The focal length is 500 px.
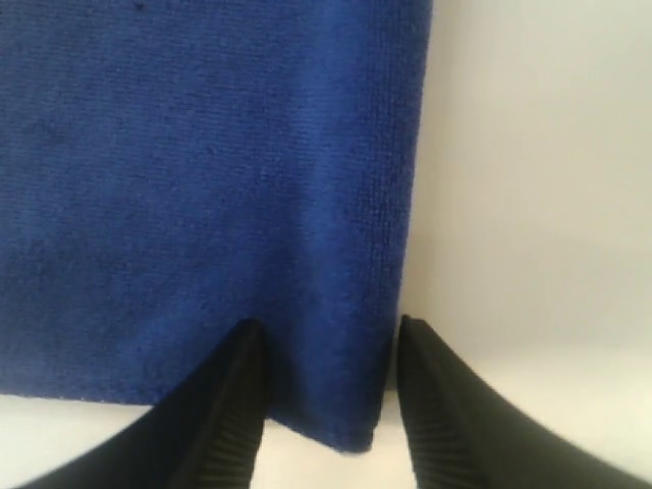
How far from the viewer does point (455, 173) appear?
0.122m

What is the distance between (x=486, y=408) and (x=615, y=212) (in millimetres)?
66

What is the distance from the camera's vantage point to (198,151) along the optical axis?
11.6 cm

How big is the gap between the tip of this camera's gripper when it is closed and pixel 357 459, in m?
0.031

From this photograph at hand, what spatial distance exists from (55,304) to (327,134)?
0.075 meters

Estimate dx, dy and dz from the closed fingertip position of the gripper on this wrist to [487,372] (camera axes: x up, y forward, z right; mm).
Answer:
(-5, 4, 38)

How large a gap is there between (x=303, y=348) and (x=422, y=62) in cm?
6.8

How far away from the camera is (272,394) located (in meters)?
0.118

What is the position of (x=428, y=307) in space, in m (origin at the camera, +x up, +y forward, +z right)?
(-0.021, 0.124, 0.026)

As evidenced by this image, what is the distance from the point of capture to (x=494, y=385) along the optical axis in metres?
0.124

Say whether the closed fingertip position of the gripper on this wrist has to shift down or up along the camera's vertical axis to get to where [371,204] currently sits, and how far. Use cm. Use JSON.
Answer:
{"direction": "up", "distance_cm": 3.6}

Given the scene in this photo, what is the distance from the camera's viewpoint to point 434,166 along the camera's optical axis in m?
0.123

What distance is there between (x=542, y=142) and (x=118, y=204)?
0.101 meters

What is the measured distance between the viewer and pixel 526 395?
0.404 ft

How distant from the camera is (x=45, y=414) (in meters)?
0.136

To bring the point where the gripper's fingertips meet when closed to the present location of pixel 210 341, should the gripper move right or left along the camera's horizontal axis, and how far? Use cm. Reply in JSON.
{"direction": "left", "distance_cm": 2.8}

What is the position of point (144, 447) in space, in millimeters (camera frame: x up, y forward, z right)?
(-30, 68, -24)

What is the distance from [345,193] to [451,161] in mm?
31

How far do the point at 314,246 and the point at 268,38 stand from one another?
0.158 ft

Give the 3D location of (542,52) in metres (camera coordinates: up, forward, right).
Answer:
(0.040, 0.118, 0.051)

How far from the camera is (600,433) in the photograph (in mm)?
122

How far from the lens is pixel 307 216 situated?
11.3 cm
